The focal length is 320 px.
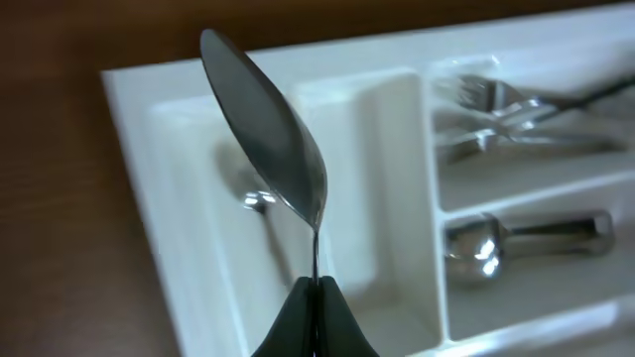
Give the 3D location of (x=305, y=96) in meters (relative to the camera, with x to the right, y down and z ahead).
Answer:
(-0.009, -0.057, 0.221)

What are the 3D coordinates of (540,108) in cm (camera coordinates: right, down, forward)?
(18.0, -5.8, 26.0)

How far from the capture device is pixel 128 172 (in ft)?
0.718

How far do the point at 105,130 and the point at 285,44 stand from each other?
13.4 cm

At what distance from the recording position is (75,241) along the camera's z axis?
22.1 centimetres

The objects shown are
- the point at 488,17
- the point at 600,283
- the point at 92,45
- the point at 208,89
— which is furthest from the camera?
the point at 600,283

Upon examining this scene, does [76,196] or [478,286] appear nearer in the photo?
[76,196]

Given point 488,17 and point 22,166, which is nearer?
point 22,166

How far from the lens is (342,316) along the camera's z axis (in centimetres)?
6.8

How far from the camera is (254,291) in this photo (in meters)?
0.250

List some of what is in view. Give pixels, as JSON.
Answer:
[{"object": "spoon", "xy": [269, 130]}]

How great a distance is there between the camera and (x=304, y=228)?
24.8cm

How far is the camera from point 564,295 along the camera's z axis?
10.29 inches

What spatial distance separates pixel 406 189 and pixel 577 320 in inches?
10.03

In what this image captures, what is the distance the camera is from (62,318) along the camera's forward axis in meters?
0.228

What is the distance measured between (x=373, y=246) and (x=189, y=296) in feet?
0.461

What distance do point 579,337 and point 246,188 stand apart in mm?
361

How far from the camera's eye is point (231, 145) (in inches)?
8.97
